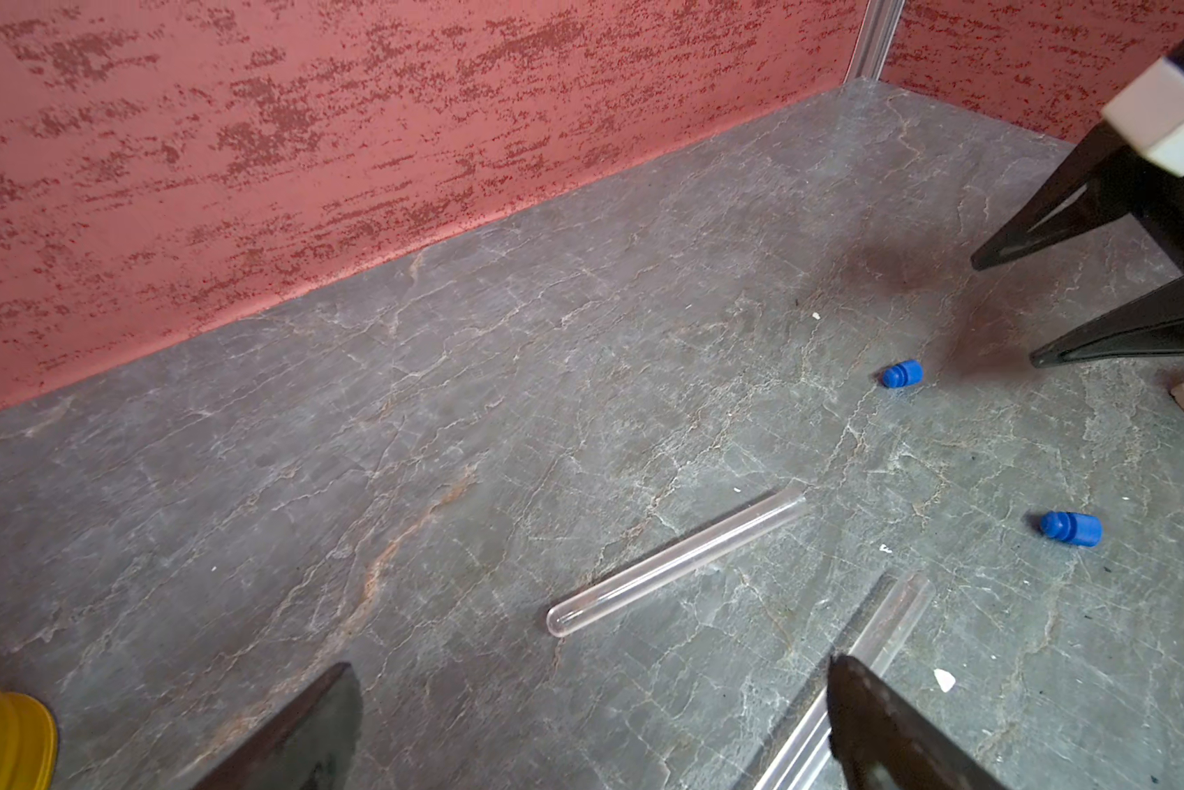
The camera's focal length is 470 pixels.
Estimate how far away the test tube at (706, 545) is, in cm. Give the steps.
Actual size ≈ 15.8 cm
Opposite edges: (546, 627), (803, 496)
Size in the image = √((803 − 546)² + (627 − 496)²) = 288 px
Distance = focal length × actual size / size in the image = 470 × 15.8 / 288 = 25.8 cm
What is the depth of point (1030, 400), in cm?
31.4
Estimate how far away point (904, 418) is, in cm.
30.9
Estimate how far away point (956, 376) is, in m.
0.329
